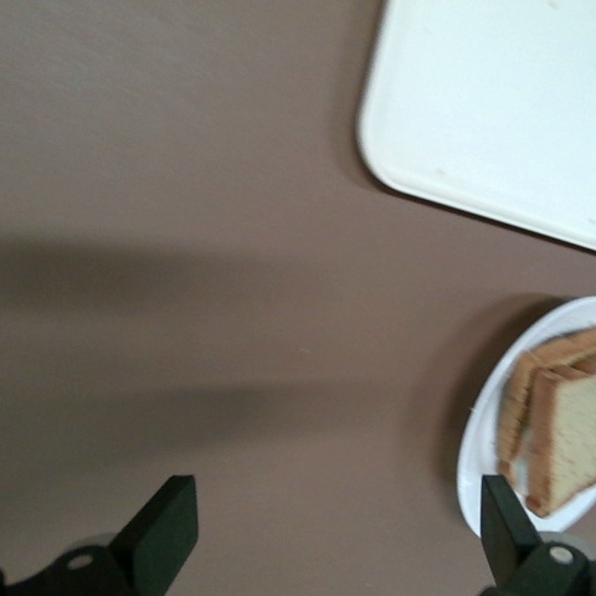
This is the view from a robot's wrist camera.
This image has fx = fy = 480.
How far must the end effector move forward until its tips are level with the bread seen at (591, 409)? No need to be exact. 0.18 metres
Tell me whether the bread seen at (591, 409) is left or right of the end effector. Right
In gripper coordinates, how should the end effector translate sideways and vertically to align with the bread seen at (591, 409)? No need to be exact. Right: 0.17 metres, down: 0.03 metres
